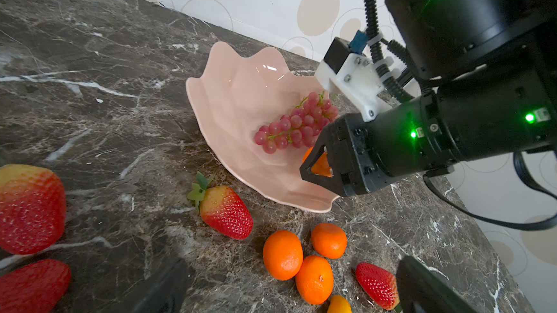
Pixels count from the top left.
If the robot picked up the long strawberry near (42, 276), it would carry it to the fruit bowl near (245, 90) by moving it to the right in the frame.
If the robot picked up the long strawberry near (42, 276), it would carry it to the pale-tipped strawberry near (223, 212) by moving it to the right in the frame.
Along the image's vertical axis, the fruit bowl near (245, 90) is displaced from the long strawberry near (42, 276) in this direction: up.
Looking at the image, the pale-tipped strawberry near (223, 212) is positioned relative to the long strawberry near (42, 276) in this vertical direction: up.
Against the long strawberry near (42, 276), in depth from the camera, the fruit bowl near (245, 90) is farther.
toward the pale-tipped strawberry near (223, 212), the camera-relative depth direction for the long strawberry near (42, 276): farther
